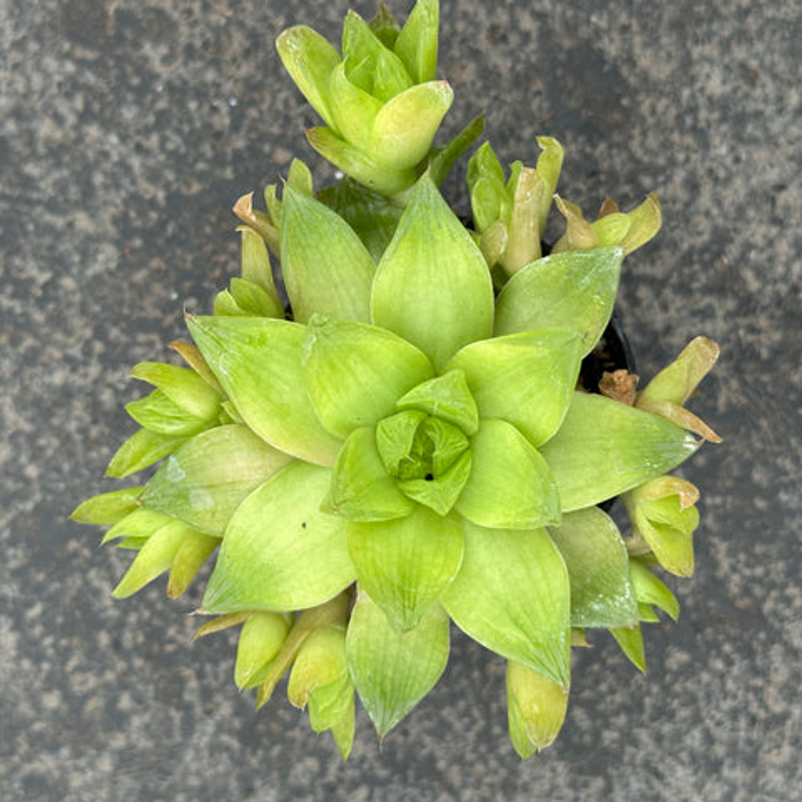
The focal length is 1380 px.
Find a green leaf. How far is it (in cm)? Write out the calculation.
Position in the image: (433, 279)
Edges: (421, 177), (441, 368)
Span in the image = sqrt((441 - 421)^2 + (368 - 177)^2) = 192 px
Real span: about 3.5 cm
Distance from the camera = focal length * real span / span in the image = 1380 * 3.5 / 192 = 25.2 cm
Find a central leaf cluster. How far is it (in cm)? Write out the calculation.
Position in the image: (430, 441)
Edges: (420, 503), (450, 371)
Span in the image = sqrt((450 - 420)^2 + (503 - 371)^2) = 135 px
Real span: about 2.5 cm
Distance from the camera = focal length * real span / span in the image = 1380 * 2.5 / 135 = 25.6 cm
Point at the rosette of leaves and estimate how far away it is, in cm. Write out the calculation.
Position in the image: (398, 466)
Edges: (132, 406), (669, 592)
Span in the image = sqrt((669 - 132)^2 + (592 - 406)^2) = 568 px
Real span: about 10.5 cm
Distance from the camera = focal length * real span / span in the image = 1380 * 10.5 / 568 = 25.5 cm
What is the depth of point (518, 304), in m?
0.264
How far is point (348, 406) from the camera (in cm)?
25.3
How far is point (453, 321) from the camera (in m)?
0.258
